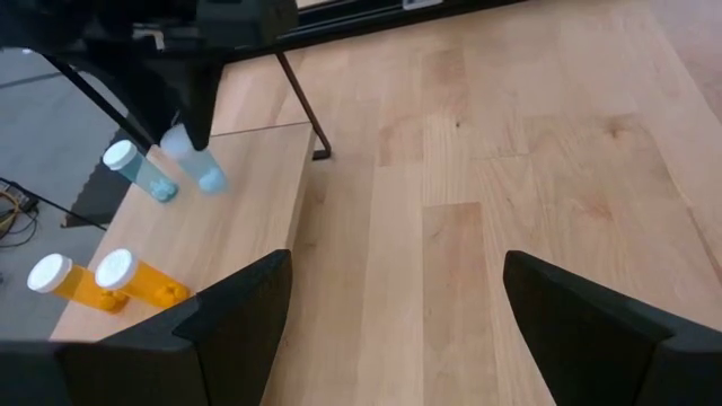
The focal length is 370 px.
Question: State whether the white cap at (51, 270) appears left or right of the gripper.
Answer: left

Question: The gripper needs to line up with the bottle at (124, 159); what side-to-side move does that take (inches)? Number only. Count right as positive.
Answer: -8.2

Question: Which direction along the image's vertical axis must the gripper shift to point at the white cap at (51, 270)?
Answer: down

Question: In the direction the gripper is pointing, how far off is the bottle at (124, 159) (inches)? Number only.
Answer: 7.7

